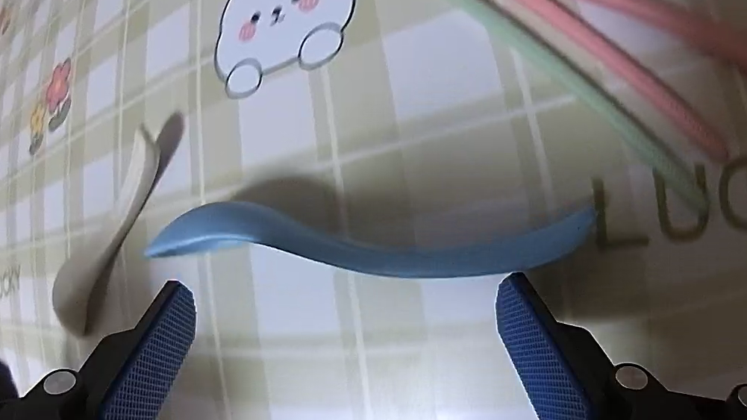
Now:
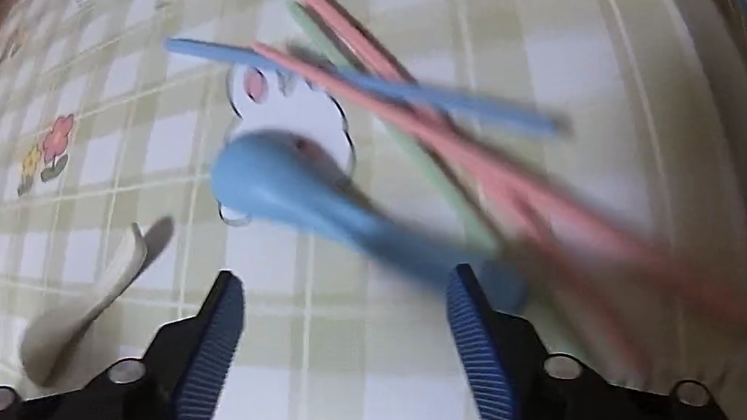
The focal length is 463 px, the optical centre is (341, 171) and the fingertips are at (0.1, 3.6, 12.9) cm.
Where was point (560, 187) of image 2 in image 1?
out of view
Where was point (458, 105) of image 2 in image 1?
out of view
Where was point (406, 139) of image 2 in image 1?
out of view
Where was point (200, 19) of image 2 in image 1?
out of view
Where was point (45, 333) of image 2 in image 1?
[72, 281]
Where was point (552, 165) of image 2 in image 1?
out of view
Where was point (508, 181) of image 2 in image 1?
out of view
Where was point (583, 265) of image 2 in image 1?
[624, 49]
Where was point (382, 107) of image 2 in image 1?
out of view
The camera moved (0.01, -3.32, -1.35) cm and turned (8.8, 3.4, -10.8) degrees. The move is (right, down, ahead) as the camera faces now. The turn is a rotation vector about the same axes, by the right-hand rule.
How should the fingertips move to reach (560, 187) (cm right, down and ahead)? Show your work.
Same point in image 1: out of view, so can't triangulate
Estimated depth ≈ 14.3 cm
Right of the camera ≈ 7.4 cm
Down from the camera ≈ 0.6 cm
From the fingertips = (right, down, depth) − fingertips = (7.4, 0.6, 14.3) − (0.1, 3.6, 12.9) = (7.3, -3.0, 1.4) cm
Between the fingers? no
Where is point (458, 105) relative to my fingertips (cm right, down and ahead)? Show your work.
Same point in image 1: out of view, so can't triangulate
Estimated depth ≈ 16.4 cm
Right of the camera ≈ 4.3 cm
Down from the camera ≈ -2.4 cm
From the fingertips = (right, down, depth) − fingertips = (4.3, -2.4, 16.4) − (0.1, 3.6, 12.9) = (4.2, -6.0, 3.5) cm
Between the fingers? no
